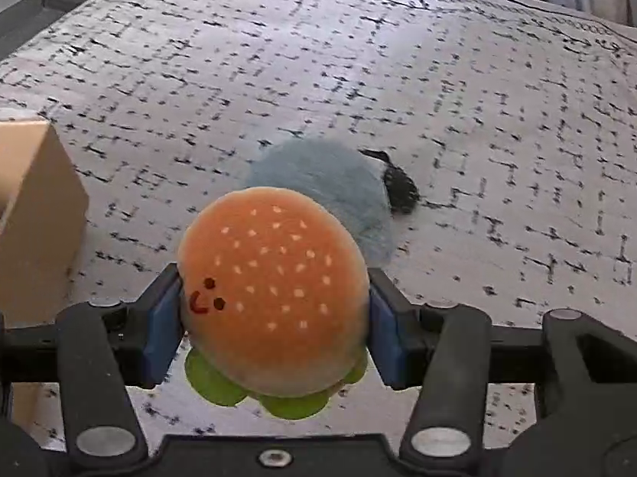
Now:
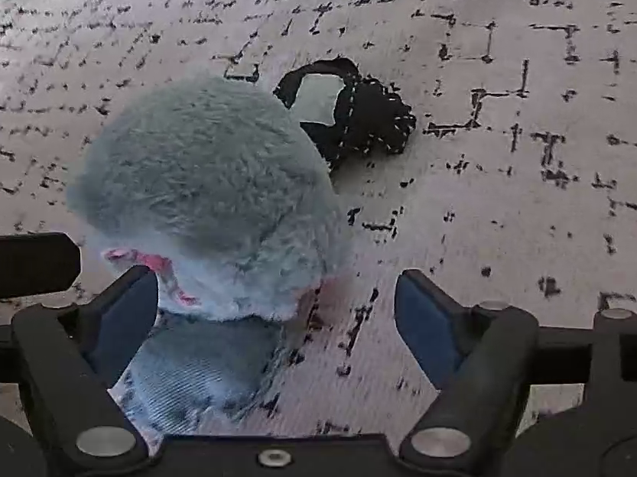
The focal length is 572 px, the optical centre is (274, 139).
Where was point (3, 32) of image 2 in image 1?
[75, 53]
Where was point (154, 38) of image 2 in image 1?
[224, 102]
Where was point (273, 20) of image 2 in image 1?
[320, 115]
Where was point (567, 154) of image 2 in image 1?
[503, 231]
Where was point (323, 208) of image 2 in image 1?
[391, 224]
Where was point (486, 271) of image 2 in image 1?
[457, 279]
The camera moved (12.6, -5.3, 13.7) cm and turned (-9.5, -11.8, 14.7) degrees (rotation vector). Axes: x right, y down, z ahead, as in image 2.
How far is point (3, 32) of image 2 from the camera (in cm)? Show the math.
Same point in image 1: (75, 53)
Lens distortion: too large to triangulate
Estimated depth ≈ 47.8 cm
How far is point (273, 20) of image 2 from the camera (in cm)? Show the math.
Same point in image 1: (320, 115)
Lens distortion: small
Corrected for the turn = (320, 115) rotated by (9.5, 11.8, -14.7) degrees = (423, -11)
Disparity in x = 423 − 273 = 150 px
Pixels from centre = 423 − 274 = 149 px
Depth = (focal length × move right − pixels from centre × move ahead) / disparity = (572 × 12.6 − 149 × 13.7) / 150 = (7207.2 − 2041.3) / 150 = 5165.9 / 150 = 34.4 cm
